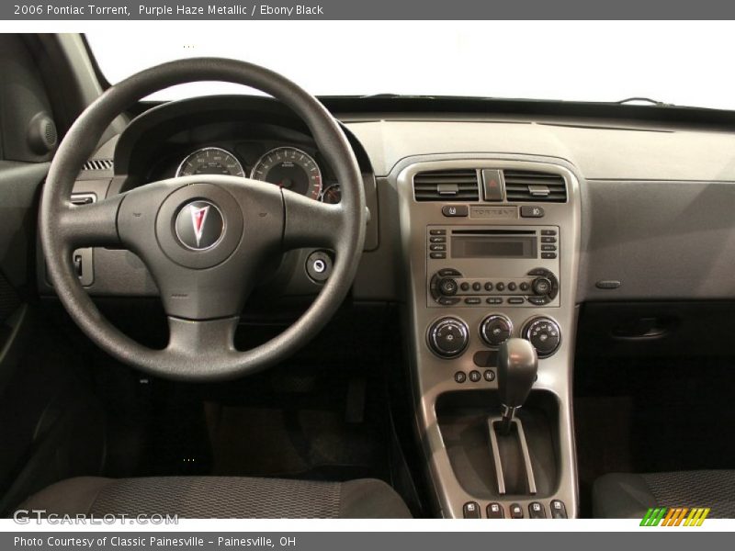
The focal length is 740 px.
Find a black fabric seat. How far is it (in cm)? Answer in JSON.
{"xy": [220, 496], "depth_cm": 91.2}
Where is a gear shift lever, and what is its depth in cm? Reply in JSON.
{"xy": [514, 377], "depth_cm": 94.7}
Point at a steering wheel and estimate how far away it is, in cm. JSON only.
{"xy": [202, 231], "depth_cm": 89.8}
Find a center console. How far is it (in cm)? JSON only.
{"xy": [474, 317], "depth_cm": 108.6}
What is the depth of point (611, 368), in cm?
142.0
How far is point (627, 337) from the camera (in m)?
1.273
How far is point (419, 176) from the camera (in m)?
1.091
